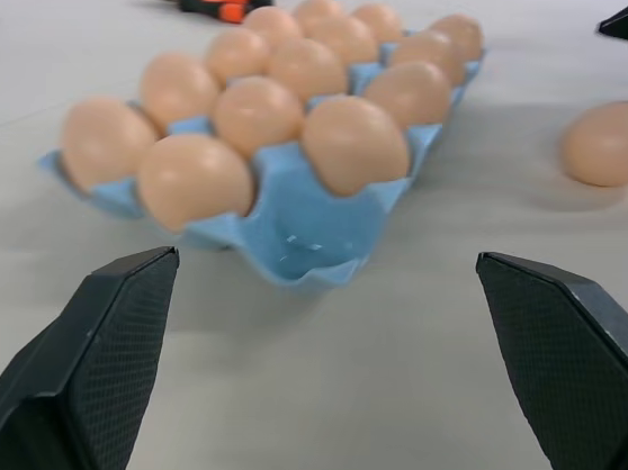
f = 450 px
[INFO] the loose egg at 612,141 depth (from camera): 194 mm.
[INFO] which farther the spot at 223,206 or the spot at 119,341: The spot at 223,206.
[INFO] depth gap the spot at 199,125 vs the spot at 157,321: 100 mm.
